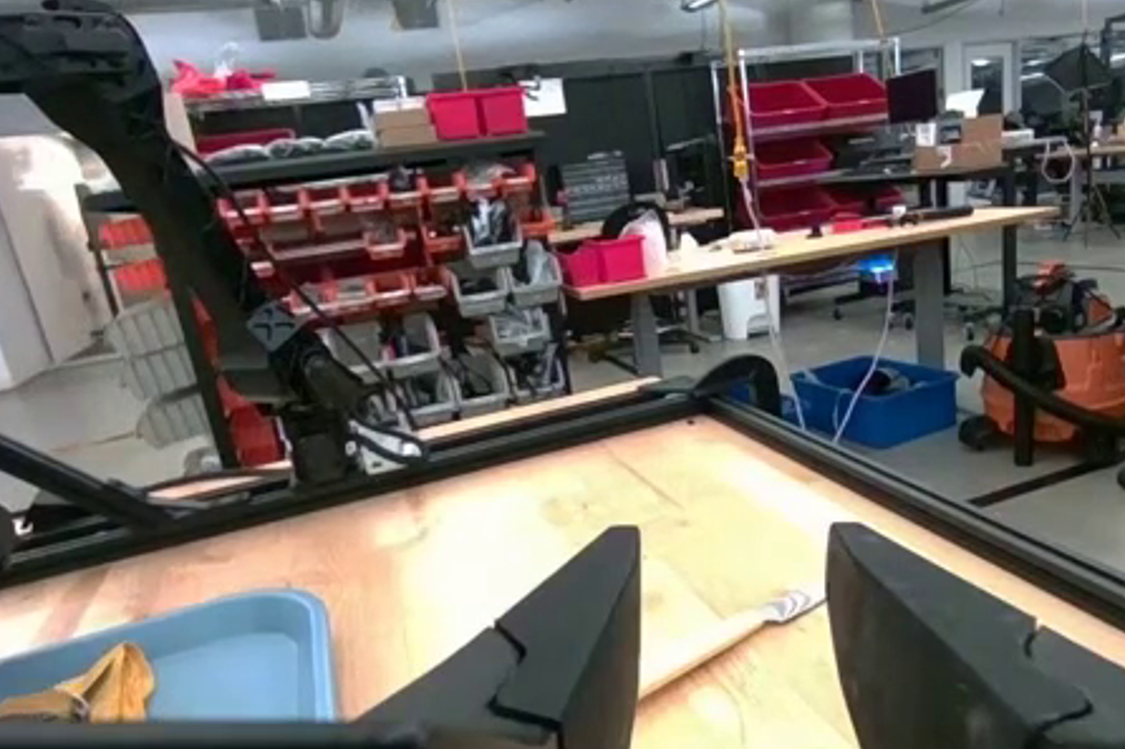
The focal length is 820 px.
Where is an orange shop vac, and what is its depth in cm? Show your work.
Pixel: (1060, 351)
Opposite edges: (1068, 268), (1073, 444)
Apparent span = √((1073 - 1068)² + (444 - 268)²) = 176 px
Real span ≈ 53.7 cm
Depth = focal length · real span / apparent span = 820 · 53.7 / 176 = 250.2 cm
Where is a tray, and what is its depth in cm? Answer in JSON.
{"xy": [235, 651], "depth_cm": 49.3}
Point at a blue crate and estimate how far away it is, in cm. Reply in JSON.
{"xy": [904, 414], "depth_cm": 288.1}
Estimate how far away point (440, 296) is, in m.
2.20
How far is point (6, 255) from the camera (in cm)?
458.6
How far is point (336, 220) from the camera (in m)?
2.17
